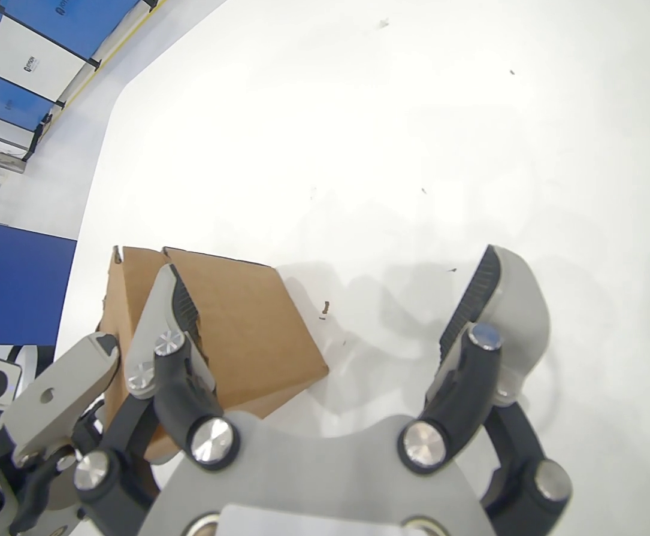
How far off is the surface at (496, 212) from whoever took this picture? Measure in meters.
Depth: 0.141 m.
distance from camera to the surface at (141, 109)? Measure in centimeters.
Its depth is about 40.9 cm.
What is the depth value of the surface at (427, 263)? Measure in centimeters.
Estimated at 15.4 cm.
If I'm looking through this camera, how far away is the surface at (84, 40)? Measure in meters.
Roughly 2.889 m from the viewpoint.
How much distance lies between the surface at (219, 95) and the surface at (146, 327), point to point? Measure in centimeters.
approx 29.5 cm
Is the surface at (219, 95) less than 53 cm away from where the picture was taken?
yes
